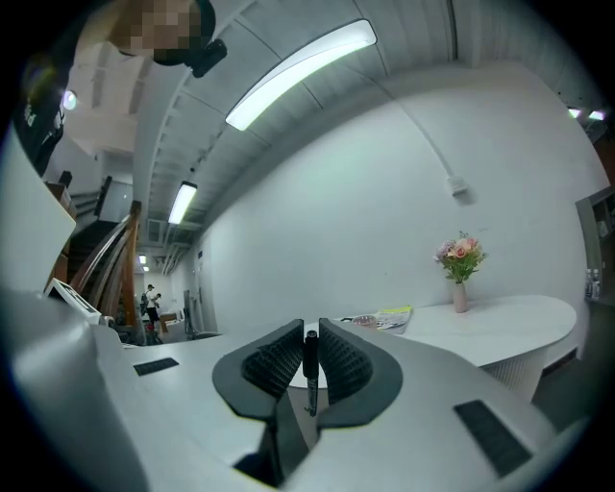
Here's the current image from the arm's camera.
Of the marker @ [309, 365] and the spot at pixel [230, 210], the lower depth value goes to the marker @ [309, 365].
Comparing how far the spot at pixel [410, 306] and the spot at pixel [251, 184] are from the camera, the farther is the spot at pixel [251, 184].
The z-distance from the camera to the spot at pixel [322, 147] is 113.4 cm.
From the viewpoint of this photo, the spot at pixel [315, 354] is 10.6 cm away.
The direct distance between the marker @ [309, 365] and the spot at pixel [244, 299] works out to 171.6 cm.
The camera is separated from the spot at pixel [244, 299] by 156.0 cm.
